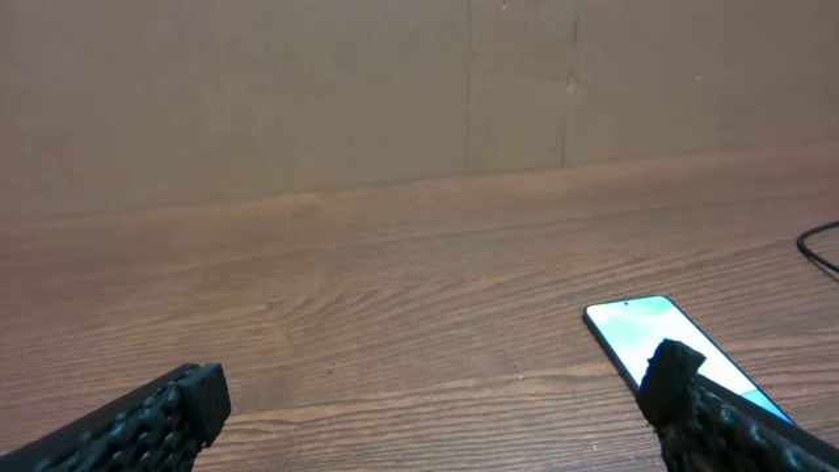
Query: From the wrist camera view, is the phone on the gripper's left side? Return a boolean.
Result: False
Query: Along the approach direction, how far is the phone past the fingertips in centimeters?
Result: The fingertips would come level with the phone after a forward move of 20.2 cm.
